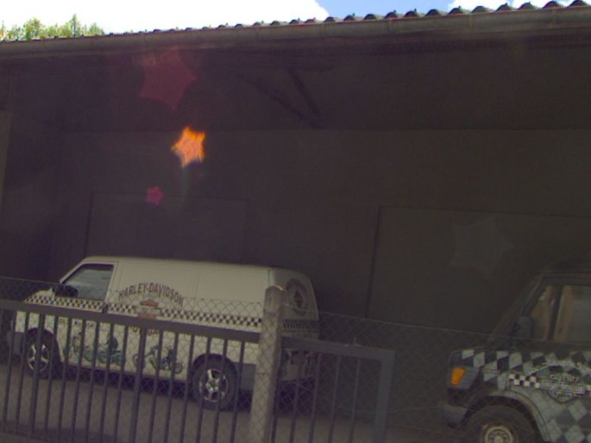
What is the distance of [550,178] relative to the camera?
39.4 ft

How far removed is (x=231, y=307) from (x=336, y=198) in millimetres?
2669

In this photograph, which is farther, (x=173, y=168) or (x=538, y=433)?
(x=173, y=168)

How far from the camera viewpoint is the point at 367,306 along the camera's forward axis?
12.6 metres

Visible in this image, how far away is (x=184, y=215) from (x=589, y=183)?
230 inches

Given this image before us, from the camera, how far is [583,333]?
917 centimetres

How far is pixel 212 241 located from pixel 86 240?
240 cm

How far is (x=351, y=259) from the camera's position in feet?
41.7

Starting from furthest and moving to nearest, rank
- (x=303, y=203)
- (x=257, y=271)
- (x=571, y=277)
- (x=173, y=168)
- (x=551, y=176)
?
1. (x=173, y=168)
2. (x=303, y=203)
3. (x=551, y=176)
4. (x=257, y=271)
5. (x=571, y=277)

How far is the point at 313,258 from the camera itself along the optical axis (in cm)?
1293

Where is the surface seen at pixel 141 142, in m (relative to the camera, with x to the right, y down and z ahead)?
(-2.60, -1.29, 14.30)

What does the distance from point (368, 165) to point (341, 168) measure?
404 mm

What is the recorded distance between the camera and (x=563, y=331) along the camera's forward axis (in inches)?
364

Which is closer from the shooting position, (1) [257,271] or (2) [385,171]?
(1) [257,271]

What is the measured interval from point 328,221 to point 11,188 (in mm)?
5105

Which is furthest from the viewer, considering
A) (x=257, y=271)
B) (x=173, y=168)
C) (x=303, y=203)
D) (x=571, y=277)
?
(x=173, y=168)

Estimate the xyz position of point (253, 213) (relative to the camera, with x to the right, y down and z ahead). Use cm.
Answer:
(-67, -12, 1339)

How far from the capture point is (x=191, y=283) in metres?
11.5

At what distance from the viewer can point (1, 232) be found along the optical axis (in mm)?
13299

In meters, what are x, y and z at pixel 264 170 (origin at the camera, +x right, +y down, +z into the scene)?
(-0.50, -0.75, 13.41)

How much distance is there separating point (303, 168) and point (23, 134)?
460 centimetres

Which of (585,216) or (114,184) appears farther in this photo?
(114,184)

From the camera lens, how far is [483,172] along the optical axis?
12325 mm
